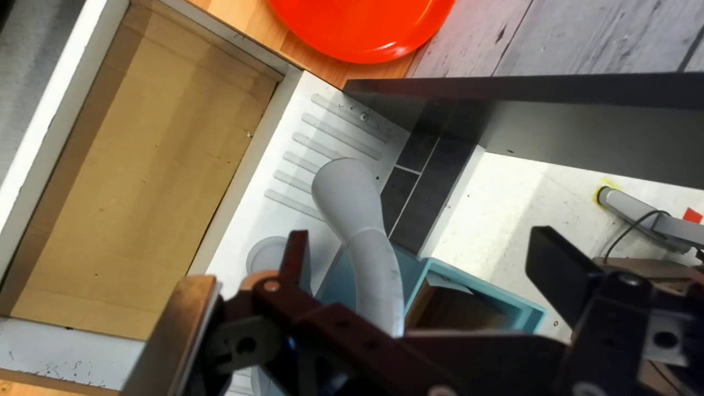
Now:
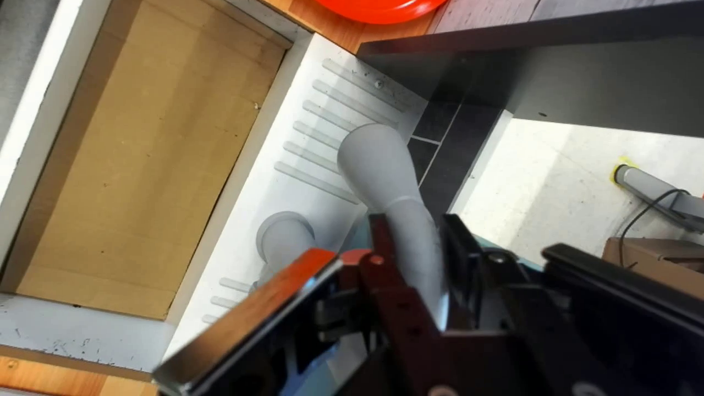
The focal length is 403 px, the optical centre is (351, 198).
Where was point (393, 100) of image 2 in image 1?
[378, 132]
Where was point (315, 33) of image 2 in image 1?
[305, 70]
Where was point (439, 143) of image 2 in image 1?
[419, 172]
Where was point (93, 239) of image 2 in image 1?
[87, 262]
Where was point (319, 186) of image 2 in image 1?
[308, 212]
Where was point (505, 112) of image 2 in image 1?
[478, 147]
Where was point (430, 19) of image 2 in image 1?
[411, 59]
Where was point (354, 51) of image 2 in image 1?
[341, 87]
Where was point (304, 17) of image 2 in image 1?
[295, 56]
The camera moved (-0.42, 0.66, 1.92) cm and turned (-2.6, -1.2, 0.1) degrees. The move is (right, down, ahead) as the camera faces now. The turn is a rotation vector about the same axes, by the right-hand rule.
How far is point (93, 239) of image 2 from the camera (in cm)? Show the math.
Same point in image 1: (87, 262)
Lens distortion: small
Corrected for the turn = (87, 262) rotated by (2.6, 1.2, -0.1) degrees = (101, 243)
Shift in x = 101 − 93 = 8 px, too small to triangulate
Estimated depth ≈ 39.3 cm
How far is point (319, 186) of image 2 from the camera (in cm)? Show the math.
Same point in image 1: (308, 212)
Lens distortion: small
Corrected for the turn = (308, 212) rotated by (2.6, 1.2, -0.1) degrees = (317, 194)
Shift in y = 194 − 186 = 8 px, too small to triangulate
Estimated depth ≈ 35.1 cm
